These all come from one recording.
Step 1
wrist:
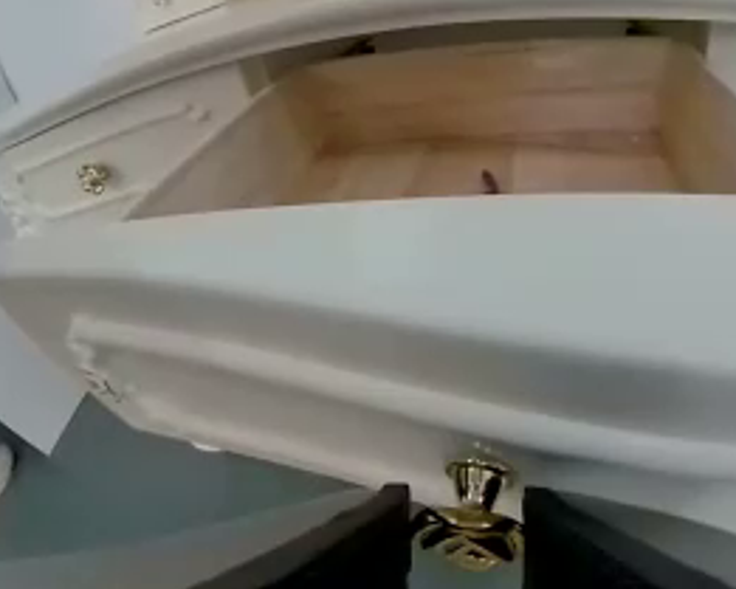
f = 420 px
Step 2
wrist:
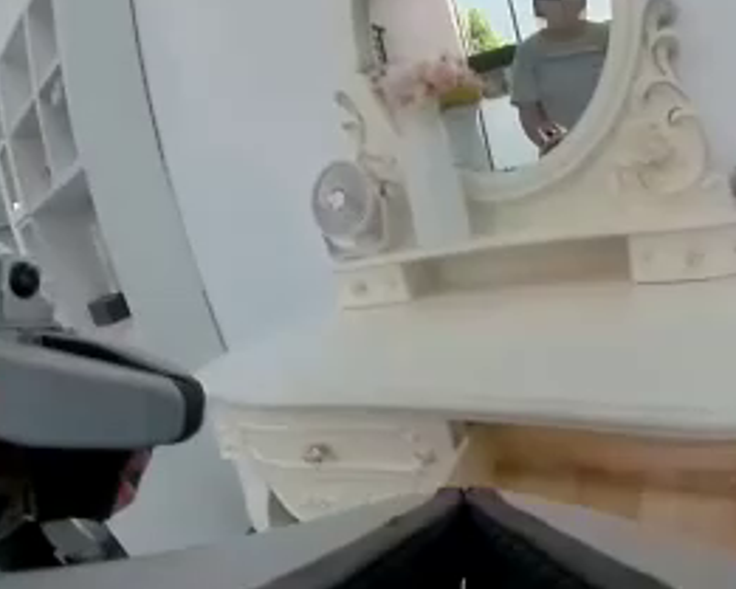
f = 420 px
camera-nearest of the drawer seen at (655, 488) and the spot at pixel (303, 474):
the drawer seen at (655, 488)
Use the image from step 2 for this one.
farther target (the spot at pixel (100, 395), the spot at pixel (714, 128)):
the spot at pixel (714, 128)
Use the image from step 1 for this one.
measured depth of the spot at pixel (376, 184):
32.4 centimeters
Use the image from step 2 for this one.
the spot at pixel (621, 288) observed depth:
53.9 centimeters
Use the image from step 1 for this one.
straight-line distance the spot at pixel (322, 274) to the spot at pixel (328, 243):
0.9 centimeters
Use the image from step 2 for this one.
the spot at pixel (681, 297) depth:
45.4 centimeters
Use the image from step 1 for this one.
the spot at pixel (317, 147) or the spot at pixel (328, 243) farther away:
the spot at pixel (317, 147)
